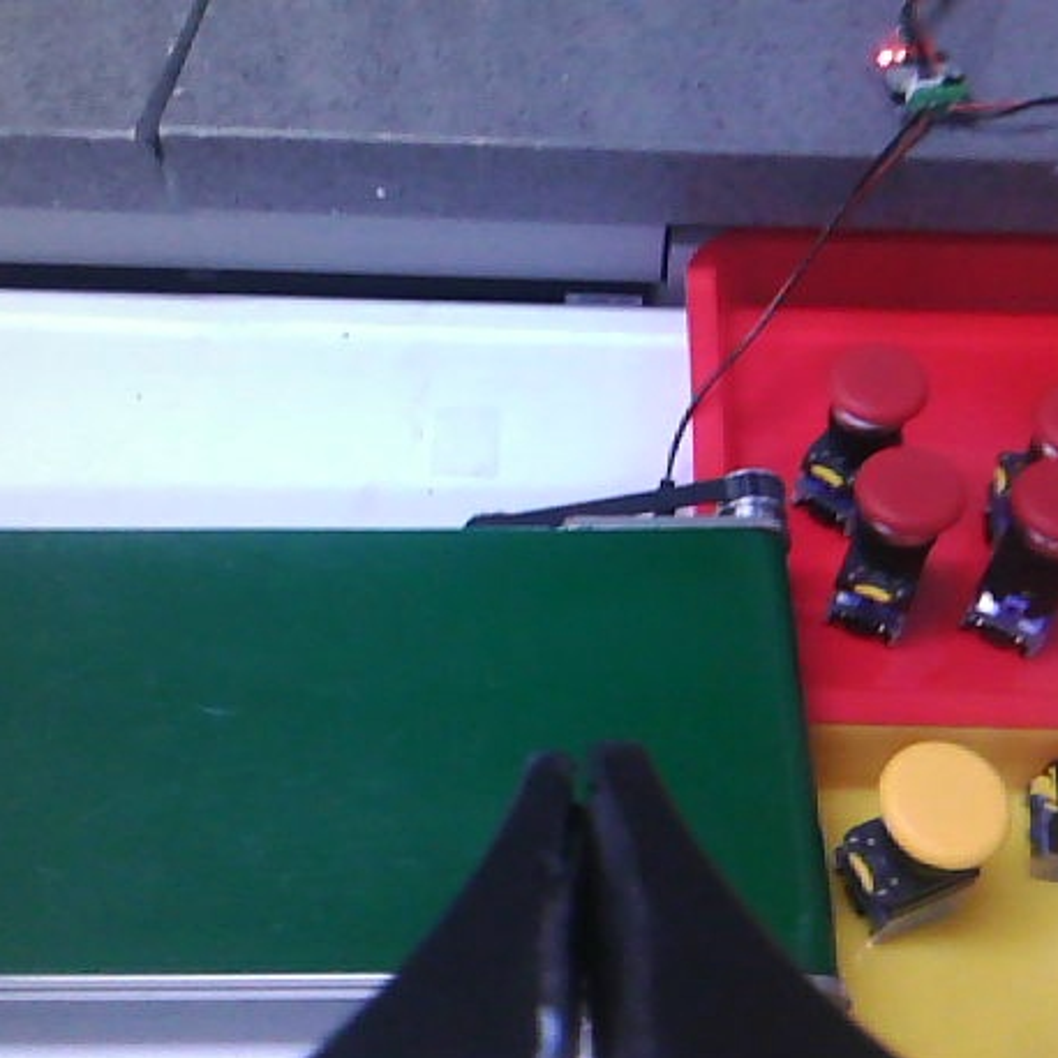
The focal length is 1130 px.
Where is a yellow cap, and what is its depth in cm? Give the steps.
Position in the image: (943, 802)
Endpoints: (881, 806), (1006, 806)
Size in pixels = 1006 - 881 = 125 px
Real size ~ 3.5 cm
Depth = focal length * real size / size in pixels = 1130 * 3.5 / 125 = 31.6 cm
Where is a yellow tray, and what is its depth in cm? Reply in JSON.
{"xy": [999, 999], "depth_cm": 37.0}
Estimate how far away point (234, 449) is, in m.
0.51
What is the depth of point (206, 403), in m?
0.52
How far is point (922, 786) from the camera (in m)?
0.33
